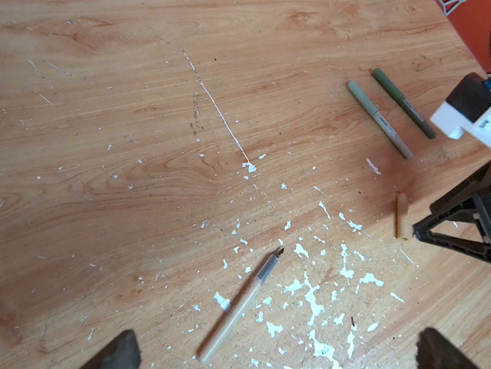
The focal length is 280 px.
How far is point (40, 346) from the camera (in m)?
0.23
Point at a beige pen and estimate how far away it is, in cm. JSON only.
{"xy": [237, 306], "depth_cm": 27.1}
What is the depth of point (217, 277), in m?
0.28
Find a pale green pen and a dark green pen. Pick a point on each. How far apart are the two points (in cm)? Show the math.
Pale green pen: pixel (380, 119), depth ≈ 42.1 cm
Dark green pen: pixel (404, 103), depth ≈ 45.2 cm
Offset across the image ≈ 5.8 cm
Depth offset = 45.2 - 42.1 = 3.1 cm
Straight-line distance = sqrt(offset across the image^2 + depth offset^2) = sqrt(5.8^2 + 3.1^2) = 6.6 cm
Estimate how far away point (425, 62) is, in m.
0.52
